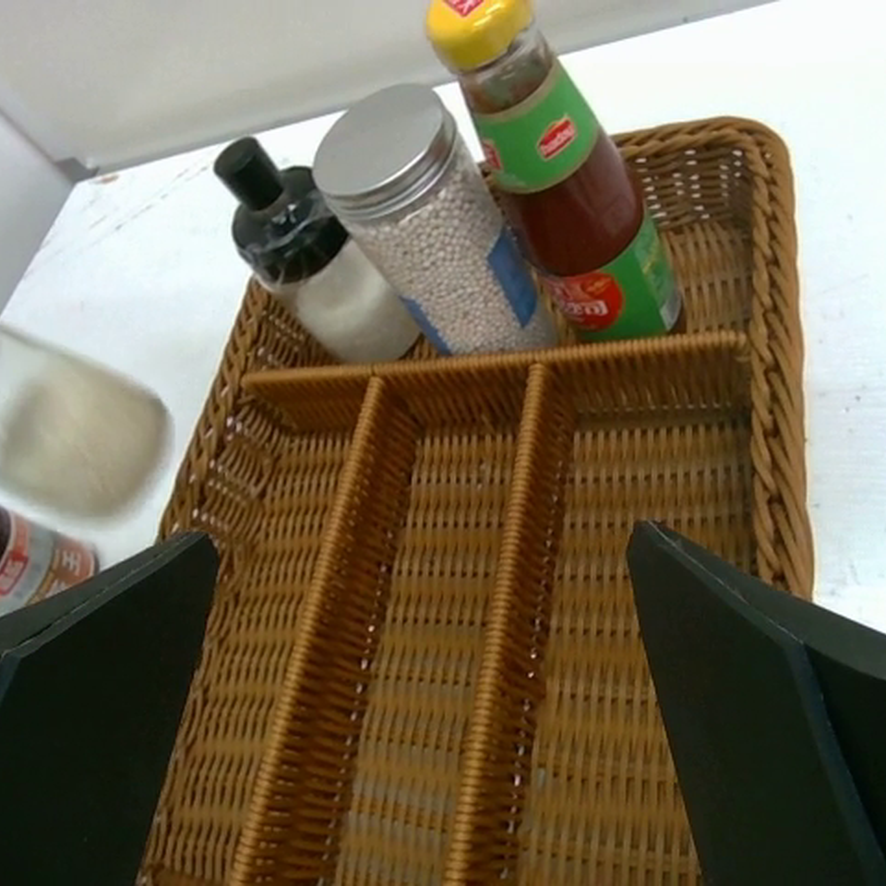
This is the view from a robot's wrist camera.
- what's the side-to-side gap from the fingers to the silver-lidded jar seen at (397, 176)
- Left: 1.1 centimeters.
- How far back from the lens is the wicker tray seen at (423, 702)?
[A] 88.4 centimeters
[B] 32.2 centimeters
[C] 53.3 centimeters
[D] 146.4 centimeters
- [B] 32.2 centimeters
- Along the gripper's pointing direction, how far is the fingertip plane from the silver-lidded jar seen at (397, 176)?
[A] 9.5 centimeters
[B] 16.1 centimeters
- [B] 16.1 centimeters
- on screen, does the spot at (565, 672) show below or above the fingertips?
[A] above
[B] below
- [B] below
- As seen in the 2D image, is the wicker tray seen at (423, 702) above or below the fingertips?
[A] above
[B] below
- [B] below
